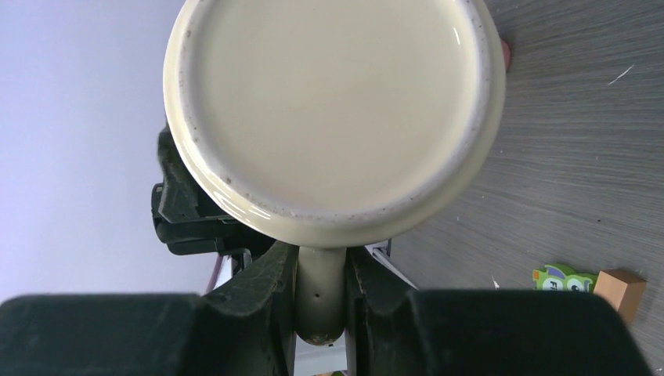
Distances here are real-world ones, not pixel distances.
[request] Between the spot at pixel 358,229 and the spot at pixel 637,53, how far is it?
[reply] 37.7 centimeters
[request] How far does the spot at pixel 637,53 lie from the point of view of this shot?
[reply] 30.8 centimeters
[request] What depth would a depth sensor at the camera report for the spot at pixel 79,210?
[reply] 66.3 centimeters
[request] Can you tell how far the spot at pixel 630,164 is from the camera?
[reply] 31.4 centimeters
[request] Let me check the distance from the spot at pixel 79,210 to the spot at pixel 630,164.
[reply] 85.3 centimeters
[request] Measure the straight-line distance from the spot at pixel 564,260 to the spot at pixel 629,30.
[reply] 23.8 centimeters
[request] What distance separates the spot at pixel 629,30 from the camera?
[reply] 31.5 centimeters
